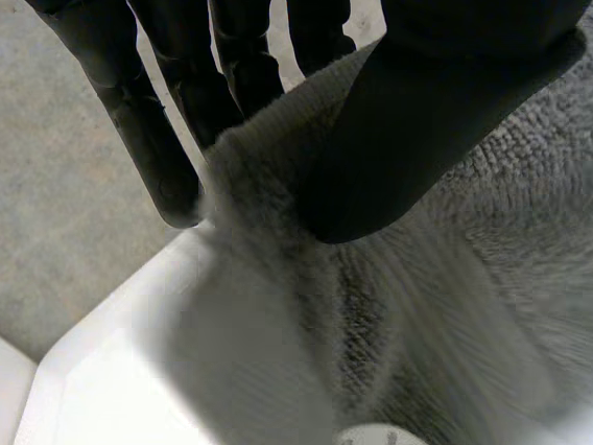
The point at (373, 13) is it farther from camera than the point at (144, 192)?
Yes.
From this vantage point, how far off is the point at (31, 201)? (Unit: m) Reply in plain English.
That's 0.58 m.
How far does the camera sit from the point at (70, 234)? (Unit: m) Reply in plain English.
0.61 m.
